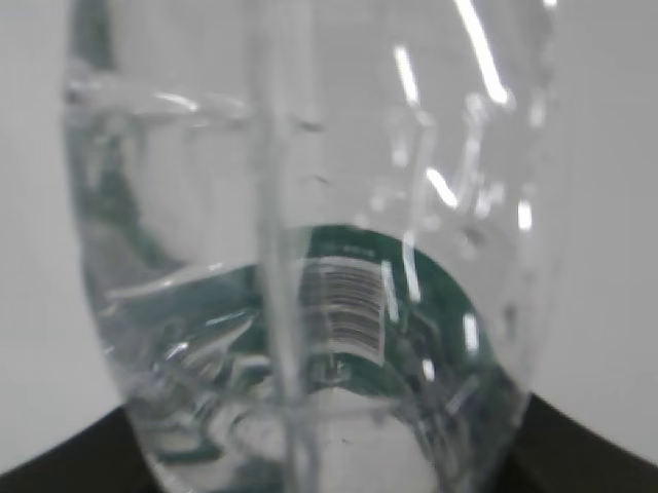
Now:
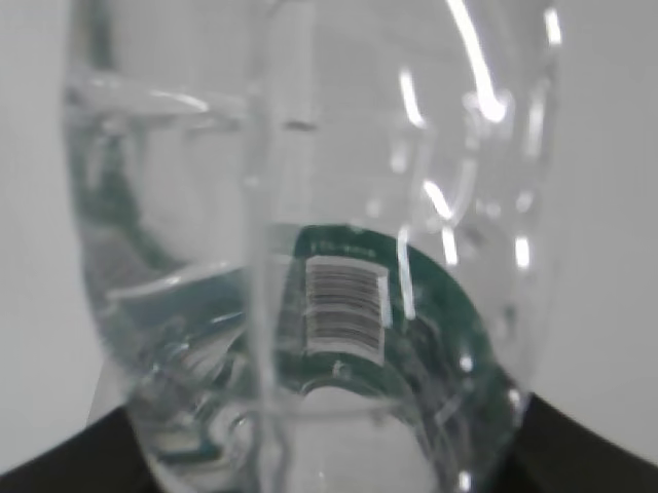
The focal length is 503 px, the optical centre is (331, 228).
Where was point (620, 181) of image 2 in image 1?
[634, 153]
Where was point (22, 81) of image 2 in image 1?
[29, 111]
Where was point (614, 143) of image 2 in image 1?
[624, 115]
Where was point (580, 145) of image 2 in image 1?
[589, 121]
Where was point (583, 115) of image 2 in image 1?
[590, 90]
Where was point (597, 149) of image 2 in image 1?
[608, 123]
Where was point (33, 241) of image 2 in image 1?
[54, 266]
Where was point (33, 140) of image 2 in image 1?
[46, 167]
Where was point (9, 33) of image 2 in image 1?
[13, 65]
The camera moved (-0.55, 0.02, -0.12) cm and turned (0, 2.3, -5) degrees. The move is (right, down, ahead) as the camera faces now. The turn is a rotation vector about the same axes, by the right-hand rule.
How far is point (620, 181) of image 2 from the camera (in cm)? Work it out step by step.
Match in image 1: (634, 153)
Lens distortion: small
Corrected for the turn = (634, 153) rotated by (0, -2.3, 5) degrees = (612, 180)
Disparity in x = 612 - 620 = -8 px, too small to triangulate
Estimated depth ~ 29.3 cm
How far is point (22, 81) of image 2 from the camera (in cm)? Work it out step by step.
Match in image 1: (29, 111)
Lens distortion: small
Corrected for the turn = (29, 111) rotated by (0, -2.3, 5) degrees = (13, 81)
Disparity in x = 13 - 22 = -9 px, too small to triangulate
Estimated depth ~ 35.0 cm
